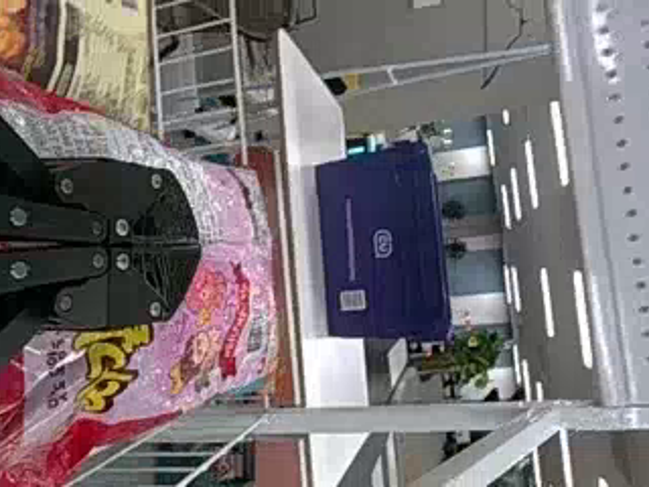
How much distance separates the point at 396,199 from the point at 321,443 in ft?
2.126

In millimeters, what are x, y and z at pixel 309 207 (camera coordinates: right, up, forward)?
(-39, 96, 1198)

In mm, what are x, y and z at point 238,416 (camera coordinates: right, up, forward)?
(-68, -139, 356)

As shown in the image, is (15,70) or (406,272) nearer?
(15,70)

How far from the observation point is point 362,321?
3.886 ft

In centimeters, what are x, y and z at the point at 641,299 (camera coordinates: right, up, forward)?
(21.0, -3.7, 27.9)

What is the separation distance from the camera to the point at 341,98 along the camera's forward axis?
222.7 centimetres

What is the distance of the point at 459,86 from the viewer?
214.5cm

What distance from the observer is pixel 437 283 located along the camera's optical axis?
1114 mm

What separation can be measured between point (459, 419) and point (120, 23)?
37.2cm

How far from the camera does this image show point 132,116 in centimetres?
33.0

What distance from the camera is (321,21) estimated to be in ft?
7.134

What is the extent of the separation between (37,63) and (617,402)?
412mm

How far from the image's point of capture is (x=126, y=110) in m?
0.324

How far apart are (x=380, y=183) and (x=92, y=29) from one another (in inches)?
37.69

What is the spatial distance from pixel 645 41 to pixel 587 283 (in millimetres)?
168

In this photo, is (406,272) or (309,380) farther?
(406,272)

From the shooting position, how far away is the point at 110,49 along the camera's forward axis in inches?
11.89

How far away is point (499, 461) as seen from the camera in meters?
0.233

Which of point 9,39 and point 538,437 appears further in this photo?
point 538,437

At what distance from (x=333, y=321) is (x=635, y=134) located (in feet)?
3.267

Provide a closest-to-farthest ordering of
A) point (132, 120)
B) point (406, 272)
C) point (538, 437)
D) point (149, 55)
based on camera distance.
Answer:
point (538, 437)
point (132, 120)
point (149, 55)
point (406, 272)

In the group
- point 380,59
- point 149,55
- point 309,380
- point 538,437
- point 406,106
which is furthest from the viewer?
point 406,106
